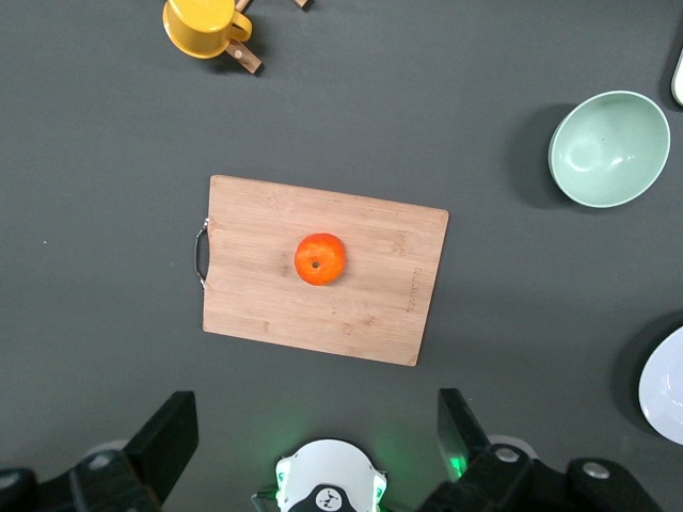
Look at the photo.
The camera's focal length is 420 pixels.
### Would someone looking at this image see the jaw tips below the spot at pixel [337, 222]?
yes

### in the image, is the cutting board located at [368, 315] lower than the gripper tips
no

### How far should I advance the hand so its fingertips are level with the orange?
37.0 centimetres

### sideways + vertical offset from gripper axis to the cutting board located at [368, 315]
4.5 centimetres right, then 5.6 centimetres down

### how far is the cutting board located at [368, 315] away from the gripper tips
44.5 centimetres

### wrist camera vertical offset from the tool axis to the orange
3.9 centimetres up

